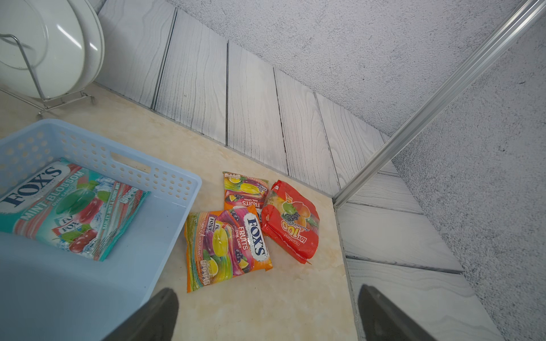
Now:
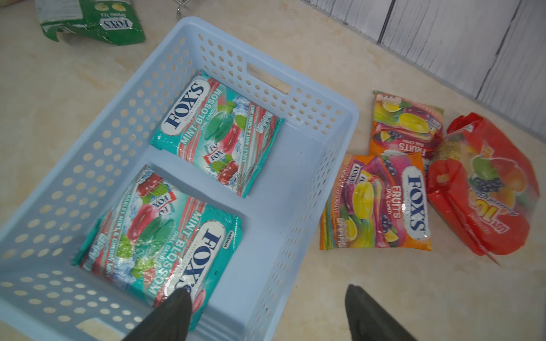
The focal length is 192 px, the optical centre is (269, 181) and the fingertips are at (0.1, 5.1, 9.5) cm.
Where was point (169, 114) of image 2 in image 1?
[10, 194]
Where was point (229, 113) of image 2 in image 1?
[91, 189]
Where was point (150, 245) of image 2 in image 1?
out of view
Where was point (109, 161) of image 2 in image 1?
out of view
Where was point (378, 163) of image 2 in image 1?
[227, 214]
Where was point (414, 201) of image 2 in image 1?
[254, 235]
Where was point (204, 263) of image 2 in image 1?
out of view
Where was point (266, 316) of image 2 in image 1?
out of view
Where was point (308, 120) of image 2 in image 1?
[170, 190]
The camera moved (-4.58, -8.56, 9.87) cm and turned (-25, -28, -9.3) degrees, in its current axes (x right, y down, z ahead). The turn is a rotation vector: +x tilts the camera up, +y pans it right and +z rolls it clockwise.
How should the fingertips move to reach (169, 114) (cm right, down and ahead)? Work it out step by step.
Match in image 1: (10, 194)
Lens distortion: small, but non-square pixels can throw off triangulation
Depth by eye: about 26.9 cm
Right of the camera: about -14.0 cm
Down from the camera: about -8.7 cm
From the fingertips = (right, down, depth) - fingertips = (-14.0, -8.7, 26.9) - (0.1, 5.1, 9.5) = (-14.1, -13.8, 17.4) cm
Between the fingers? no
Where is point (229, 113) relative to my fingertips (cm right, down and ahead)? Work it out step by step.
Match in image 1: (91, 189)
Lens distortion: small, but non-square pixels can throw off triangulation
Depth by eye: about 27.9 cm
Right of the camera: about -5.8 cm
Down from the camera: about -9.3 cm
From the fingertips = (right, down, depth) - fingertips = (-5.8, -9.3, 27.9) - (0.1, 5.1, 9.5) = (-5.9, -14.4, 18.4) cm
Between the fingers? no
